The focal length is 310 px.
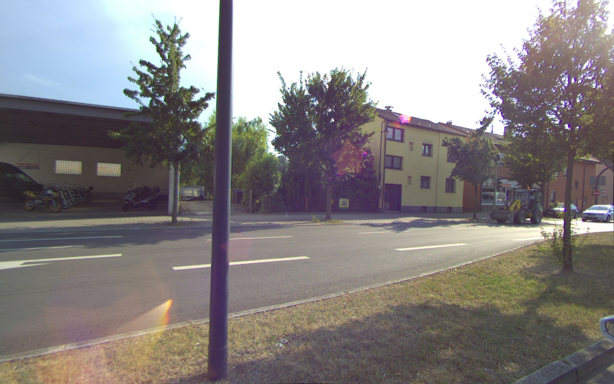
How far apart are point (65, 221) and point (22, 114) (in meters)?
8.78

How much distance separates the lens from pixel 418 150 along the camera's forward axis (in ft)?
88.9

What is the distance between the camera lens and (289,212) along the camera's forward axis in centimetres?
2028

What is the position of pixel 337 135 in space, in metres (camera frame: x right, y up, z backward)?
(1.54, 3.07, -17.12)

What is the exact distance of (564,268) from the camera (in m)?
5.91

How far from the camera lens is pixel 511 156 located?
663 cm

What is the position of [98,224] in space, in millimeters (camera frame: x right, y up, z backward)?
(-8142, -1108, -12166)

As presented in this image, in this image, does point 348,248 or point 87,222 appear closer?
point 348,248

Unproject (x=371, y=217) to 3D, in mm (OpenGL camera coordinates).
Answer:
(3904, -1361, -19660)

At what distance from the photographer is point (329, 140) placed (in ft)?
63.5

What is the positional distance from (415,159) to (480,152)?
200 inches

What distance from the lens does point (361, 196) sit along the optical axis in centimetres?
2426

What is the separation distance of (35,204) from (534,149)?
2104 centimetres

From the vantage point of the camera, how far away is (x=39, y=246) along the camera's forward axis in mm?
7626

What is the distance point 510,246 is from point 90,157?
3541 centimetres

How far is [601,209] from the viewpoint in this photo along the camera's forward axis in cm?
2744

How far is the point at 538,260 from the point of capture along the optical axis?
691 centimetres

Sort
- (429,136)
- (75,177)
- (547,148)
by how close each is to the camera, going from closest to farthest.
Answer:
(547,148), (429,136), (75,177)

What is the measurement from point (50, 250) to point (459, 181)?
101 feet

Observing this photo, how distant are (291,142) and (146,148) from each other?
22.1 feet

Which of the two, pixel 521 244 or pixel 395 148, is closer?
pixel 521 244

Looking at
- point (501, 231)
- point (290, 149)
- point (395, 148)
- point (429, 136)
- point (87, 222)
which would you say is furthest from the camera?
point (429, 136)

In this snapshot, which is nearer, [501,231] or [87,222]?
[87,222]
